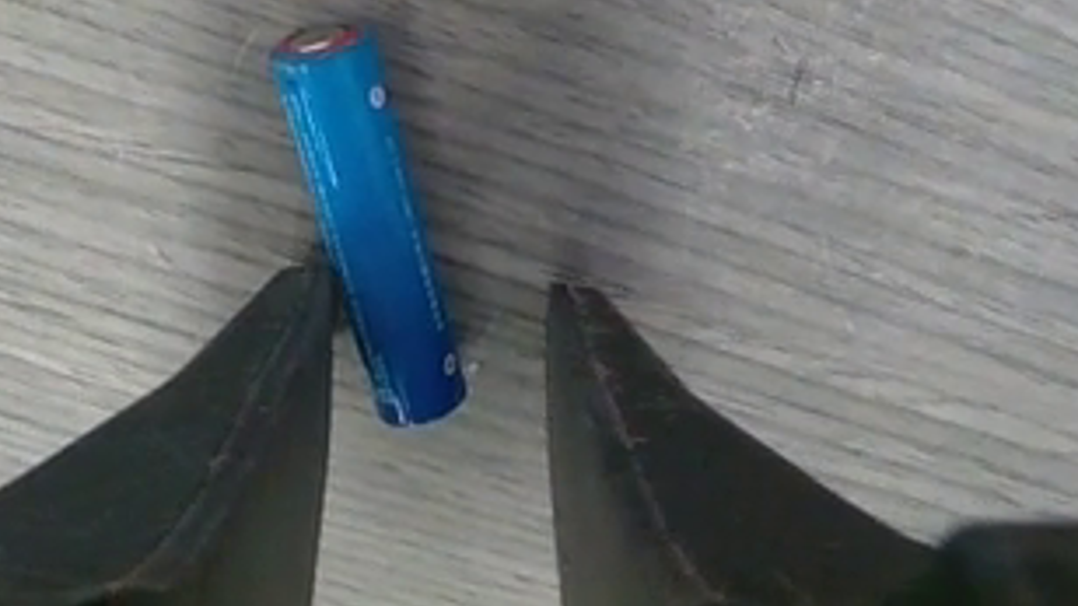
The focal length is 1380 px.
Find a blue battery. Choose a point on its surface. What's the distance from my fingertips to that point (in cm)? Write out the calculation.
Where the fingertips would meet: pixel (434, 301), depth ≈ 14.9 cm
Blue battery: pixel (327, 68), depth ≈ 13.1 cm
Ahead = object depth − fingertip depth = 13.1 − 14.9 = -1.8 cm
Right of the fingertips ≈ -1.0 cm
Down from the fingertips ≈ -2.4 cm
Total distance = √(ahead² + right² + down²) = √((-1.8)² + (-1.0)² + (-2.4)²) = 3.2 cm
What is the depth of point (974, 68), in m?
0.140
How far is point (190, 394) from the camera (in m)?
0.105
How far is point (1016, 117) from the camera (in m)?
0.141
